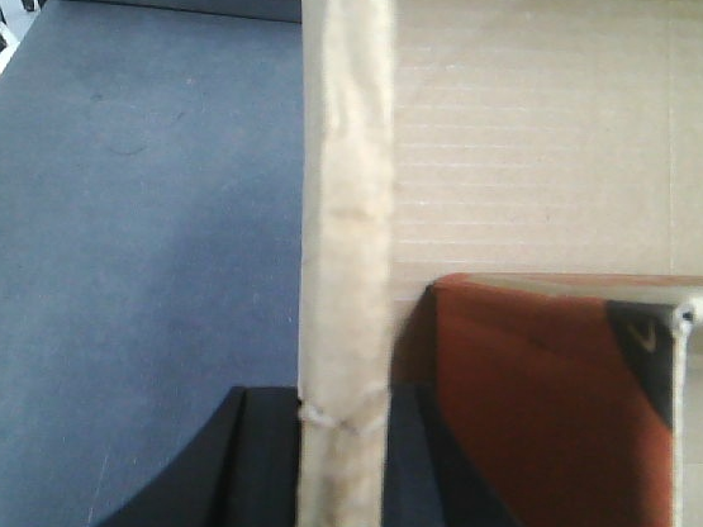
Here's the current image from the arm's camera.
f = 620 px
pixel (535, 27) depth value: 0.263m.
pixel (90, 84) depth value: 0.700m.
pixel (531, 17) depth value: 0.267m.
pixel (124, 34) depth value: 0.750m.
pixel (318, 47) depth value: 0.093m.
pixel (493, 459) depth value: 0.168m.
